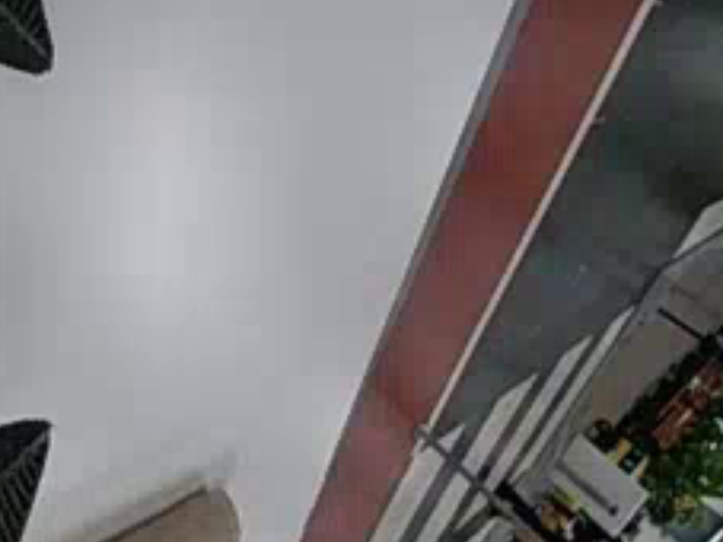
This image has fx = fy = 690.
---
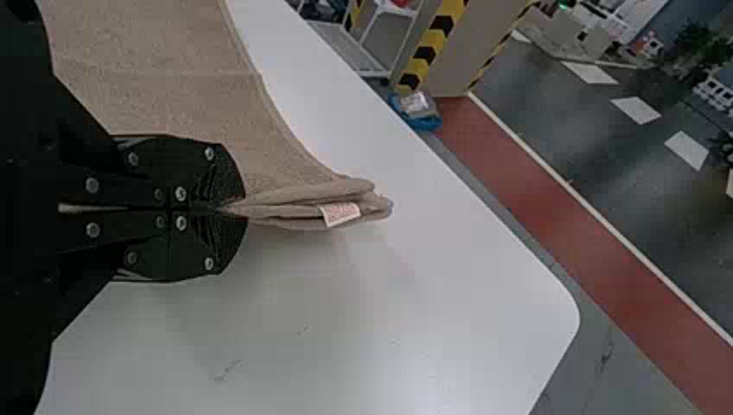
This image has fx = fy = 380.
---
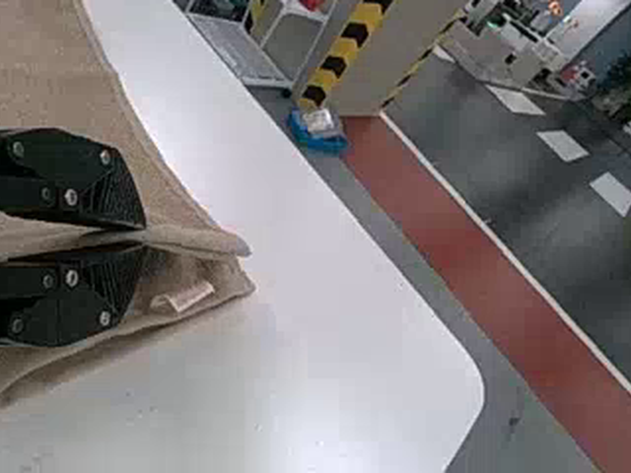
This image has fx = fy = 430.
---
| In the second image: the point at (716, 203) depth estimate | 4.2 m |
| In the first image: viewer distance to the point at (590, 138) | 3.1 m |
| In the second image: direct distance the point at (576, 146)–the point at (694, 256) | 1.2 m |
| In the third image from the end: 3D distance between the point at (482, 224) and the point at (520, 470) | 4.4 m |
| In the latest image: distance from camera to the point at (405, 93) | 3.8 m |
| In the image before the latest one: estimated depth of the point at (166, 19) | 0.4 m |
